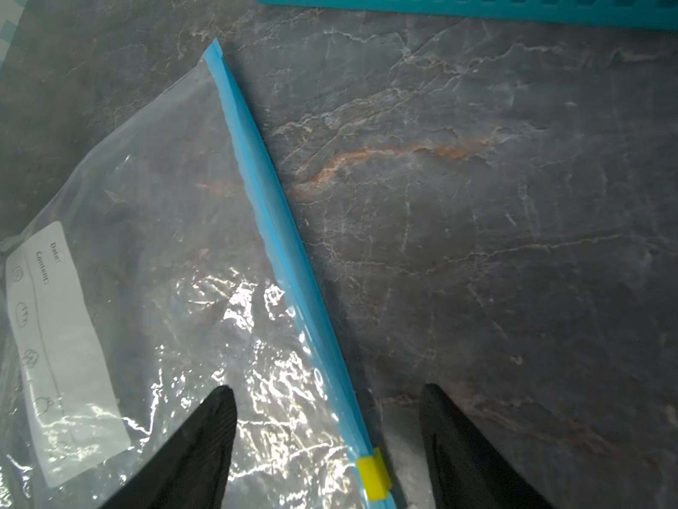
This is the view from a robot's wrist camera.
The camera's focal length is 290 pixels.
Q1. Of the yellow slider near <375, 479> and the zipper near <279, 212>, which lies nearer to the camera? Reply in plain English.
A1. the yellow slider

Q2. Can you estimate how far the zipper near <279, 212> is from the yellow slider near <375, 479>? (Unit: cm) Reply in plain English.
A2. It comes to 11.9 centimeters.

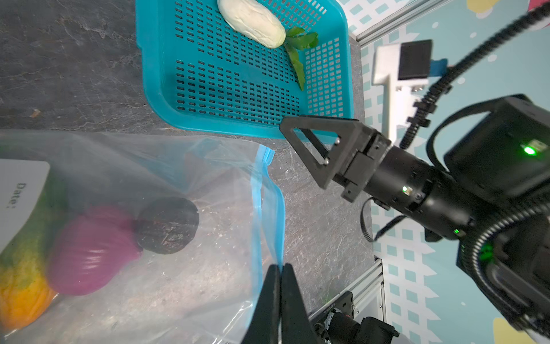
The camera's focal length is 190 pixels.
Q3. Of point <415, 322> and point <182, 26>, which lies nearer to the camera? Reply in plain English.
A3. point <182, 26>

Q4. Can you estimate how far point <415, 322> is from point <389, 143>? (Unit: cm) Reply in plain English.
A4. It comes to 71.5 centimeters.

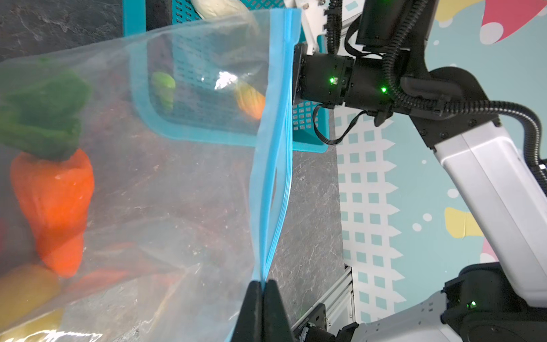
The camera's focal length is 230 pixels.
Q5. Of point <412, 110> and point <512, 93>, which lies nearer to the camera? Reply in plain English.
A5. point <412, 110>

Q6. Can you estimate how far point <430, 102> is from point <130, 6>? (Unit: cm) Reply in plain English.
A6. It comes to 27.1 centimeters.

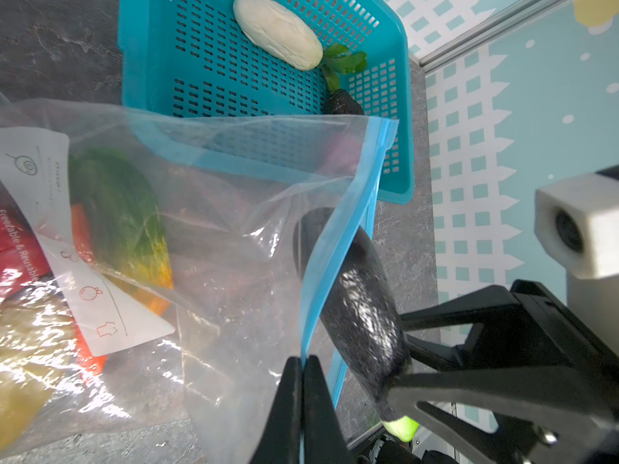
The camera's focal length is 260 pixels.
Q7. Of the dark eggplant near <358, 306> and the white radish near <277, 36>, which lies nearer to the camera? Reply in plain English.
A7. the dark eggplant

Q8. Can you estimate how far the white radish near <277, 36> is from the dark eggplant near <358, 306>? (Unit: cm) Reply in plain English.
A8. It comes to 33.0 centimeters.

